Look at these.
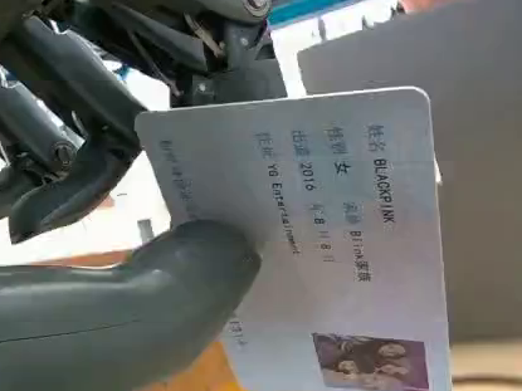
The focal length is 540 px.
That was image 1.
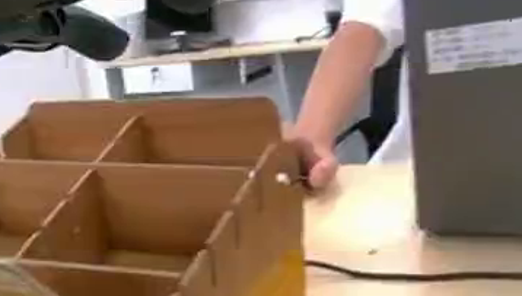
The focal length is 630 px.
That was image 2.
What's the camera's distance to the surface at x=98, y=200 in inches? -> 13.9 in
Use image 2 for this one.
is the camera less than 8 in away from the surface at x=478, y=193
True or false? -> False
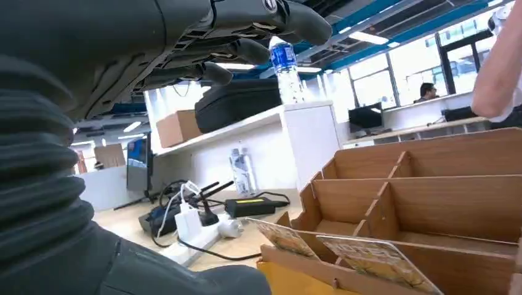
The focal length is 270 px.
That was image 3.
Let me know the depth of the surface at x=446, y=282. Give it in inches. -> 6.5 in
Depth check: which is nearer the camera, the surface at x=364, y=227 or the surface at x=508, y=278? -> The surface at x=508, y=278
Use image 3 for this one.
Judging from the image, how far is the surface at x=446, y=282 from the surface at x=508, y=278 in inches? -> 1.3 in
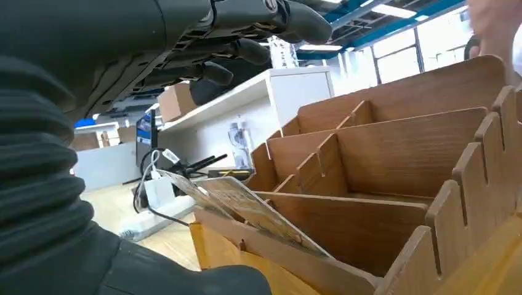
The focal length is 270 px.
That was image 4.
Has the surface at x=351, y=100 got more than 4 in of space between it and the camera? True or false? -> True
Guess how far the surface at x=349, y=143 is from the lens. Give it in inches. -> 7.9 in
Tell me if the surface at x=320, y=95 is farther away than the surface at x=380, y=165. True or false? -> True
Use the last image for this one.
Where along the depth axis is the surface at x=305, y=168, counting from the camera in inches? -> 7.6 in
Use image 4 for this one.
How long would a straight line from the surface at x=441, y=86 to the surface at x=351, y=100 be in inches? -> 3.0 in
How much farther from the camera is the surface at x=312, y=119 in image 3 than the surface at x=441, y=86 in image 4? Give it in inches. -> 19.3 in
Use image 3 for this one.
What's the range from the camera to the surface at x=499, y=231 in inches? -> 7.8 in
